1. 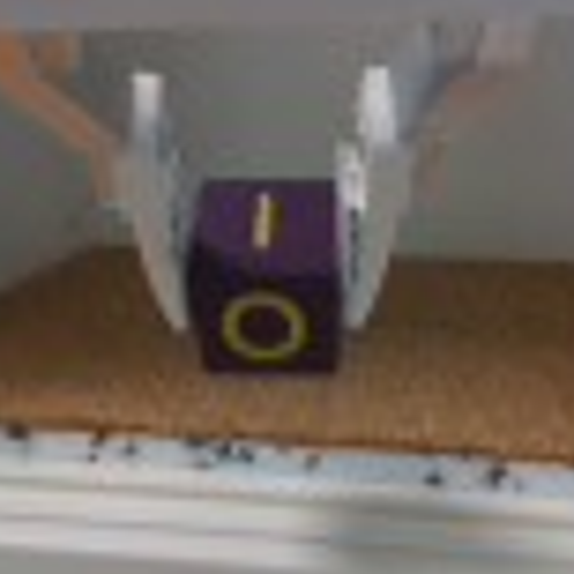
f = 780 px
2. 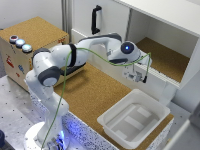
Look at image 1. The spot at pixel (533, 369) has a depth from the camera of 32 centimeters.
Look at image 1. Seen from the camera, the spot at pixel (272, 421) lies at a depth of 27 centimeters.
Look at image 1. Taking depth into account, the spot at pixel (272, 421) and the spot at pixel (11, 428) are 9 centimeters apart.
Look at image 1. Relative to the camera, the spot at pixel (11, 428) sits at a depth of 27 centimeters.
